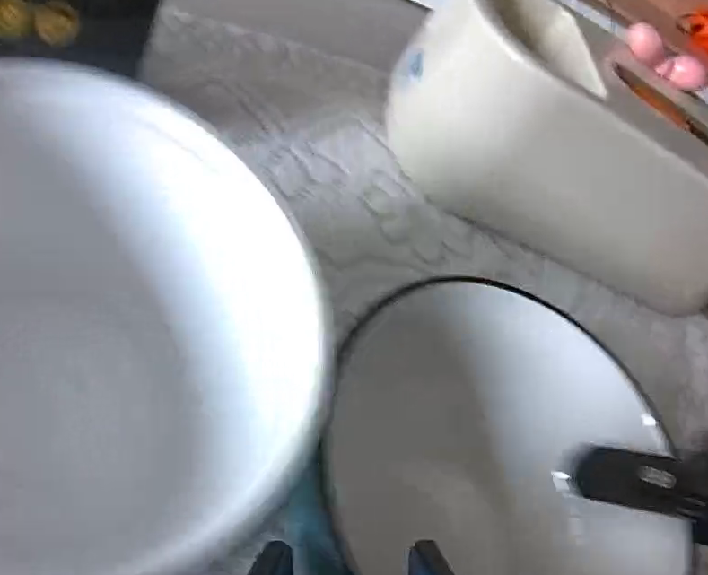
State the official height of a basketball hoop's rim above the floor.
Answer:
A basketball hoop's rim is officially 10 feet, or about 3.05 metres, above the floor.
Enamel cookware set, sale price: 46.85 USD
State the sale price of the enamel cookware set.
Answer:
The sale price of the enamel cookware set is 46.85 USD.
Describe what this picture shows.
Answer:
Two round, pale, open containers sit close together on a patterned light surface, with a cream-coloured container behind them, some fingertips at the upper right and dark gripper parts at the edges.
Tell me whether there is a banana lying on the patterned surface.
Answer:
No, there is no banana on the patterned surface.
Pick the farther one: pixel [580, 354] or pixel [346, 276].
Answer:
pixel [346, 276]
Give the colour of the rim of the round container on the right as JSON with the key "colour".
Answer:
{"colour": "black"}
